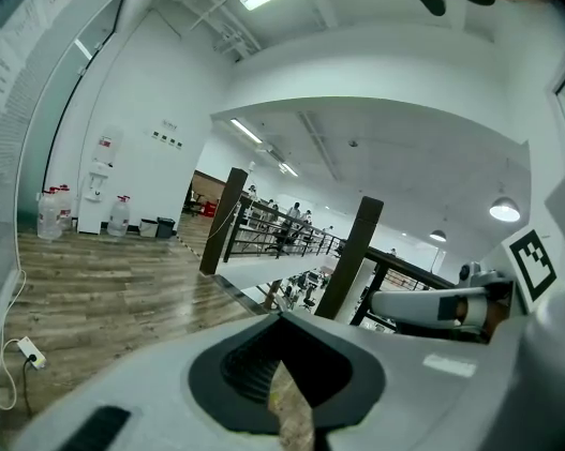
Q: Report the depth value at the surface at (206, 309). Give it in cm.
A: It's roughly 120.6 cm from the lens.
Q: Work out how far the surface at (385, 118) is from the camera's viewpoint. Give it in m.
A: About 2.591 m from the camera.
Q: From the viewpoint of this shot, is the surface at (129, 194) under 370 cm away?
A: yes
